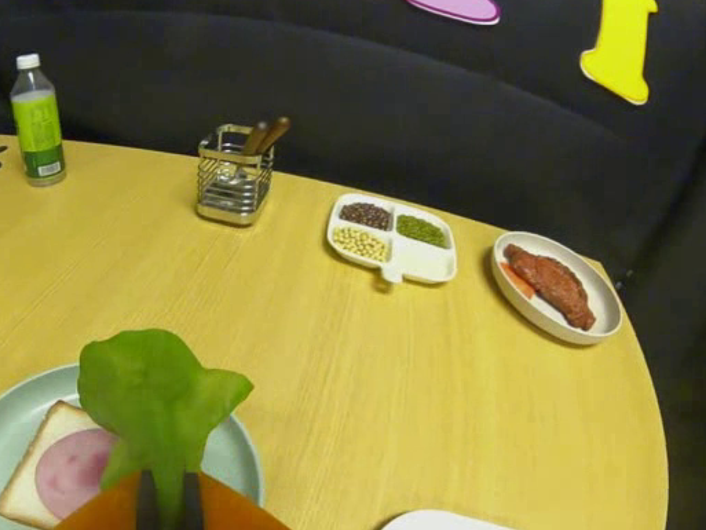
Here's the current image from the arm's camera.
Which one's further back, the surface at (361, 97) or the surface at (417, 387)? the surface at (361, 97)
So how far away from us is the surface at (474, 25) in this picture? around 567 mm
Estimate depth: the surface at (125, 18). around 542 mm
